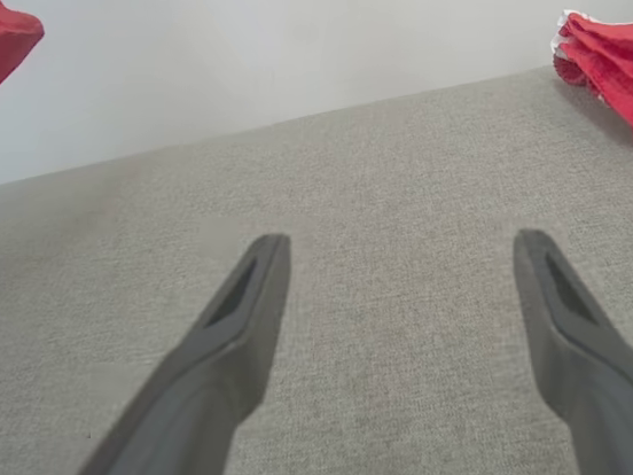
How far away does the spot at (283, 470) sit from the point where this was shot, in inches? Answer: 7.5 inches
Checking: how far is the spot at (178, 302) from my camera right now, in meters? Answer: 0.274 meters
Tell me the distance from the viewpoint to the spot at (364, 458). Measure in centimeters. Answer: 18.4 centimeters
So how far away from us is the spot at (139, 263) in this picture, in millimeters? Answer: 312 millimeters
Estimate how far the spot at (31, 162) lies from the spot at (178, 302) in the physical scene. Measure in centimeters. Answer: 49.4 centimeters
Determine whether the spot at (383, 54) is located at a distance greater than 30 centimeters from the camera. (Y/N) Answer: Y
